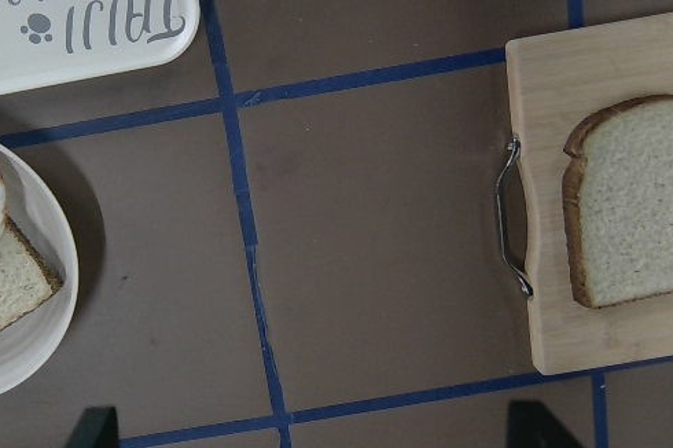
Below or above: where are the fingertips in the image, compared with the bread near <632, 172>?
Below.
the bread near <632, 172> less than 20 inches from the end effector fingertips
Yep.
